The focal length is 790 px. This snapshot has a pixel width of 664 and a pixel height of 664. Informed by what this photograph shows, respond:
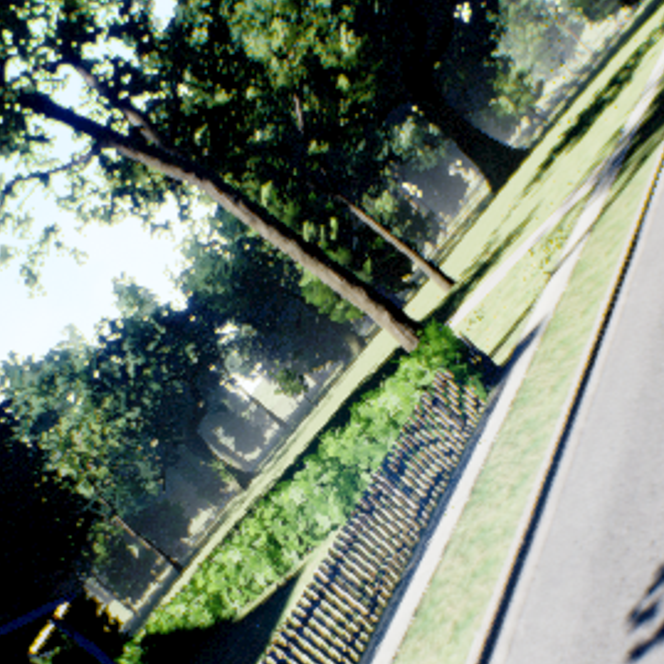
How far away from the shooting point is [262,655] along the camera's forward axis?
1727cm

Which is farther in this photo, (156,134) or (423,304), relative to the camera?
(423,304)

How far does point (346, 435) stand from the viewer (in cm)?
1881

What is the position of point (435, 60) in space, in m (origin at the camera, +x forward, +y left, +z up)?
(77.32, -9.35, 23.91)

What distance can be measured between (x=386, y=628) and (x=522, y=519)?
2829 mm

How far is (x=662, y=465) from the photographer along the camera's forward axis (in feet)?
26.5

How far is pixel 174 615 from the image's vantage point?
2633 centimetres

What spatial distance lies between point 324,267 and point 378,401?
4059 mm

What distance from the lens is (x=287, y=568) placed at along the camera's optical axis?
76.2 ft

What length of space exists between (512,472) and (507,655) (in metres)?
4.18

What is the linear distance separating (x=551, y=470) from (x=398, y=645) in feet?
10.3

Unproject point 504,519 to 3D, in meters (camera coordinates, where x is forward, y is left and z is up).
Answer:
(10.40, -2.32, -2.55)

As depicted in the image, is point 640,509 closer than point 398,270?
Yes

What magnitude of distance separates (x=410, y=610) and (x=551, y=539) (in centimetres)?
278

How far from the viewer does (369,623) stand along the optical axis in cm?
1183

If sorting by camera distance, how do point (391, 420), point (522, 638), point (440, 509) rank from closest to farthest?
1. point (522, 638)
2. point (440, 509)
3. point (391, 420)

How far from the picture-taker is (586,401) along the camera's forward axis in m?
11.7

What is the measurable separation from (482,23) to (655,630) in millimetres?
79137

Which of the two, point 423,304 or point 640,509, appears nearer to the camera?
point 640,509

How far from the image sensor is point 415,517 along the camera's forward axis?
1380 centimetres

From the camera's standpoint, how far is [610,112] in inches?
1600

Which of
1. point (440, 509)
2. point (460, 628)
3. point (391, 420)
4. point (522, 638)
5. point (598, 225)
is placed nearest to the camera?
point (522, 638)

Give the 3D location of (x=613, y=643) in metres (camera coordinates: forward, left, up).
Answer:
(6.36, -2.36, -2.62)
